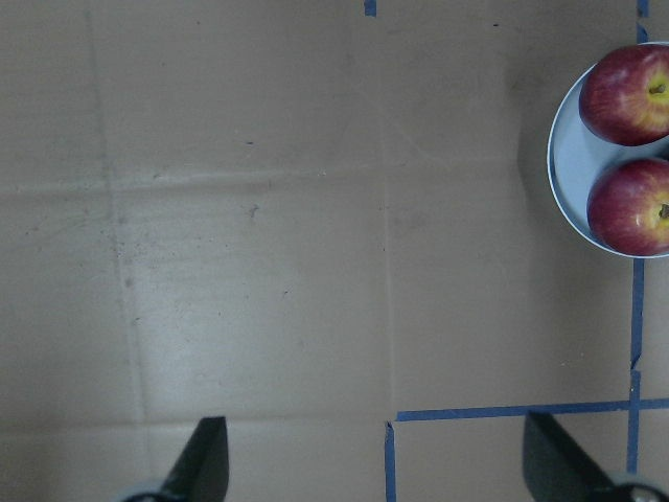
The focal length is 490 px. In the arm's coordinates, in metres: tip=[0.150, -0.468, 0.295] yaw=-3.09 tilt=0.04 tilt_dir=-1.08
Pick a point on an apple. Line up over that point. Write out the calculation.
Apple: pixel (623, 99)
Where the gripper would land: (357, 292)
Offset right in the picture ~ 0.201 m
Offset up in the picture ~ 0.155 m
Picture right, in the arm's axes = (cos(yaw), sin(yaw)) = (cos(-3.09), sin(-3.09)) = (-0.999, -0.052)
Picture up, in the arm's axes = (-sin(yaw), cos(yaw)) = (0.052, -0.999)
Move = offset right * picture right + offset up * picture up = 0.201 * (-0.999, -0.052) + 0.155 * (0.052, -0.999) = (-0.193, -0.165) m
Goal = tip + move = (0.150, -0.468) + (-0.193, -0.165) = (-0.043, -0.633) m
Length of the move = sqrt((-0.193)**2 + (-0.165)**2) = 0.254 m
Already lined up (within 0.02 m)? 0.254 >= 0.02, so no
